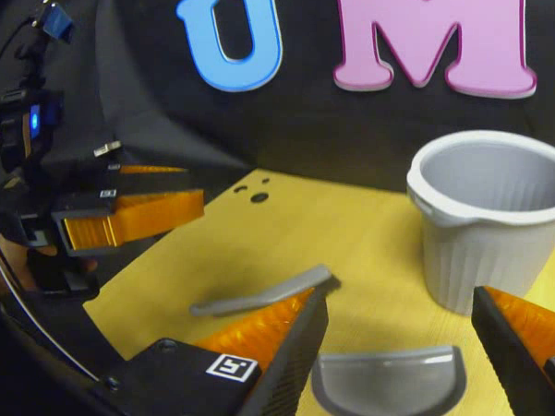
**Question:** Identify whichever of the surface at (x=310, y=342) and the surface at (x=291, y=60) lies farther from the camera.
**Answer:** The surface at (x=291, y=60)

**Question:** Identify the one closer to the camera: the surface at (x=464, y=316) or the surface at (x=399, y=156).
**Answer:** The surface at (x=464, y=316)

**Question:** I'd like the distance from the camera to the surface at (x=259, y=17). Report lengths in cm.
**Answer:** 46.0 cm

